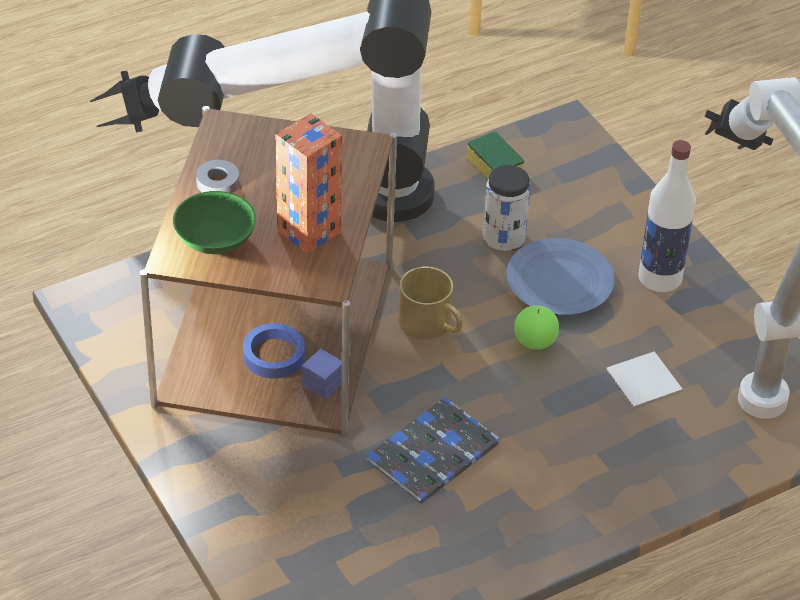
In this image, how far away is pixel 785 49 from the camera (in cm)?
522.1

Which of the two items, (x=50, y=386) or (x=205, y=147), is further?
(x=50, y=386)

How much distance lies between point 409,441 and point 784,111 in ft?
2.57

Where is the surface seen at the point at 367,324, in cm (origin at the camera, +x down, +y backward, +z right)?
(4.1, -359.8, -5.5)

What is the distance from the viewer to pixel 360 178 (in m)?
3.42

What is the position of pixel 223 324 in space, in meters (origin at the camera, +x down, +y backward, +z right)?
(0.041, -3.588, -0.295)

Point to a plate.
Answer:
(560, 275)

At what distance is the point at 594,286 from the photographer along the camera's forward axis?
3681mm

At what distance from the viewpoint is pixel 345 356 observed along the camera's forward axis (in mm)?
3299

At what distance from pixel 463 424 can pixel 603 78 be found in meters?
1.87

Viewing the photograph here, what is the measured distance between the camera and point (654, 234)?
3.60 metres

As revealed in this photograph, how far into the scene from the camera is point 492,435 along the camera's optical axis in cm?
343.3

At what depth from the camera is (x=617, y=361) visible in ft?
11.71

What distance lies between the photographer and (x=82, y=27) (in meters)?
5.20

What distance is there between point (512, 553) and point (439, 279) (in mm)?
540

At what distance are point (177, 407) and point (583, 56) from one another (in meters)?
2.04

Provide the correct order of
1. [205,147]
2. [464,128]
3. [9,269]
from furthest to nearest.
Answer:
[464,128] > [9,269] > [205,147]

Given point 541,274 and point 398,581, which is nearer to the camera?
point 398,581

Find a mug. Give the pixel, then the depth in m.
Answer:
(427, 303), 3.533 m
